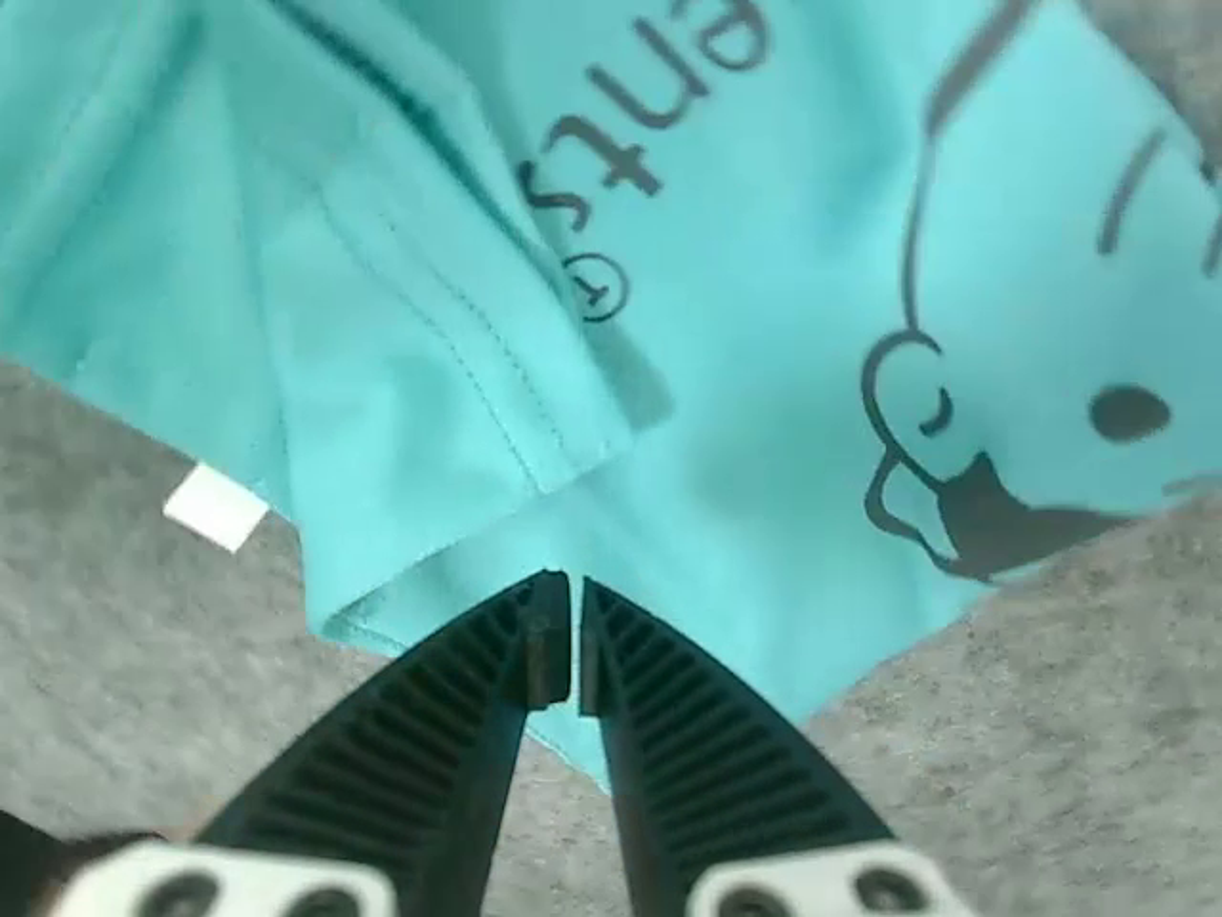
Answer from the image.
How wide does the white tag measure?
1. 3.1 cm 2. 9.2 cm 3. 1.8 cm 4. 5.4 cm

3.

If I'm looking through this camera, how far away is the white tag?
1. 7.0 cm 2. 11.5 cm 3. 19.0 cm

3.

